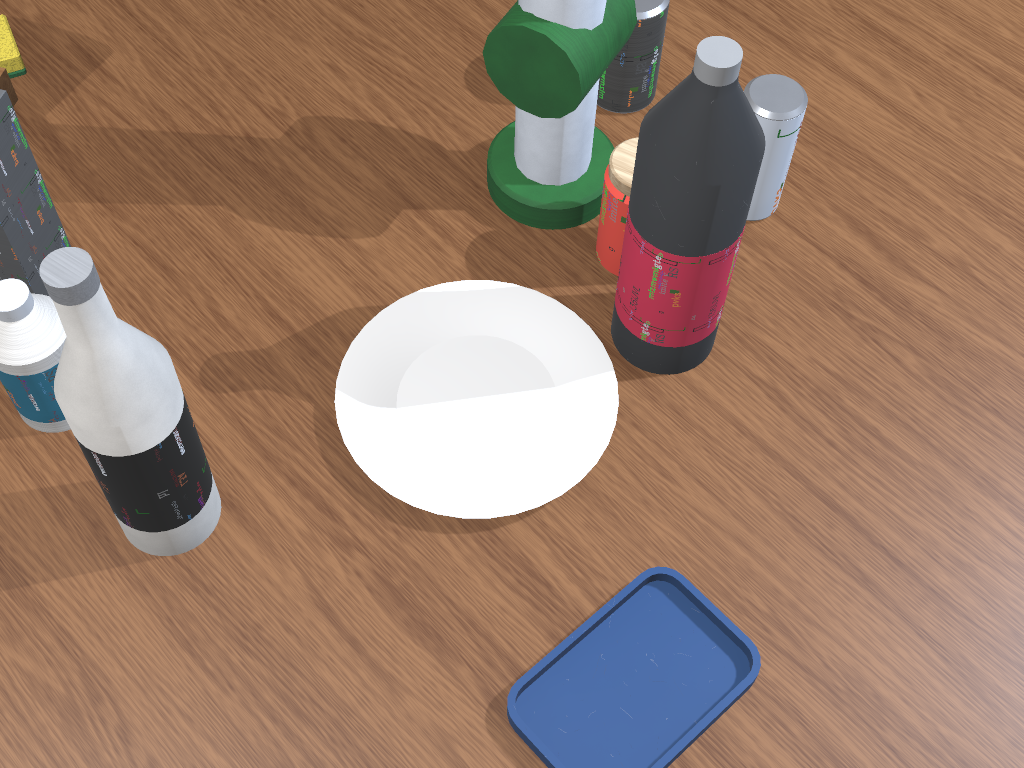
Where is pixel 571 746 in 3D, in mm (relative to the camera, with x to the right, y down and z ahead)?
(41, 251, 894)

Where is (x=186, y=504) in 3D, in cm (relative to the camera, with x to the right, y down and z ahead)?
(-23.3, 8.6, 92.4)

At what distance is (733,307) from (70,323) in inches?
22.46

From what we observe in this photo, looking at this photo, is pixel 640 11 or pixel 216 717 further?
pixel 640 11

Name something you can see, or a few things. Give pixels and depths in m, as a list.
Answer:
- bottle [687,214]: 0.902 m

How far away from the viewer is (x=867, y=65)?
127.6 cm

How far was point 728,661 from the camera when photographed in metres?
0.93

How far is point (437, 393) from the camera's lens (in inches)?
41.34

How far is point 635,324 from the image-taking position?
1.03 m

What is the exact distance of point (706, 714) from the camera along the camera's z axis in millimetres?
909

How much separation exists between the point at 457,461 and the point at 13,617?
0.35 m

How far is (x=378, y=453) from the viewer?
1008mm

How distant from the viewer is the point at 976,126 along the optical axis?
123.3 centimetres

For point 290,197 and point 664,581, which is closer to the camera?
point 664,581

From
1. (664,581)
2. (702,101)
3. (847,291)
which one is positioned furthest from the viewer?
(847,291)

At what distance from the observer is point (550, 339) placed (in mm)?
1074

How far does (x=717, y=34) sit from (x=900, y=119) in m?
0.20

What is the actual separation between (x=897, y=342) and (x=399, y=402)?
42.3 cm
